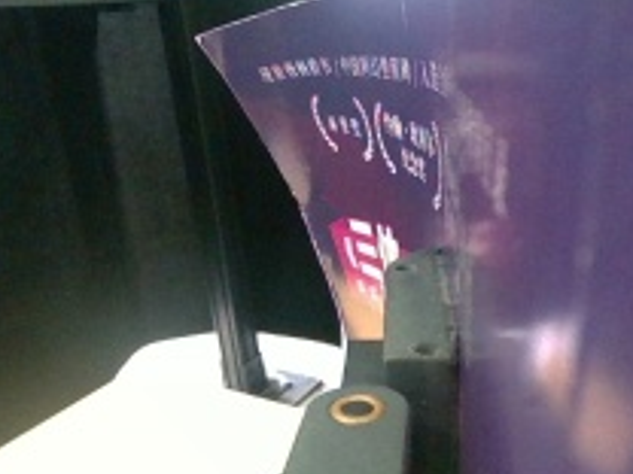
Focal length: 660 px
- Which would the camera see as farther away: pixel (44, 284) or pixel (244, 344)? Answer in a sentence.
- Given pixel (44, 284) and pixel (244, 344), the farther one from the lens is pixel (244, 344).
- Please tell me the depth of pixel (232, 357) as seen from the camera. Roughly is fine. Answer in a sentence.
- The photo places pixel (232, 357) at a depth of 6 feet.
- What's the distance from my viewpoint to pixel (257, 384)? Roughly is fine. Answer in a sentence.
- The depth of pixel (257, 384) is 6 feet.
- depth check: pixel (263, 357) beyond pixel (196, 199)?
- Yes.
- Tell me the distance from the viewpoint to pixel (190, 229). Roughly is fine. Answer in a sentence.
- Pixel (190, 229) appears at a camera distance of 6 feet.
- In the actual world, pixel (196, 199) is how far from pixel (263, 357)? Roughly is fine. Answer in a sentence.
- Measured point to point, pixel (196, 199) and pixel (263, 357) are 2 feet apart.
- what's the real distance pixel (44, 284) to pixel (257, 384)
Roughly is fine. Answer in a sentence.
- The vector from pixel (44, 284) to pixel (257, 384) has a length of 2 feet.
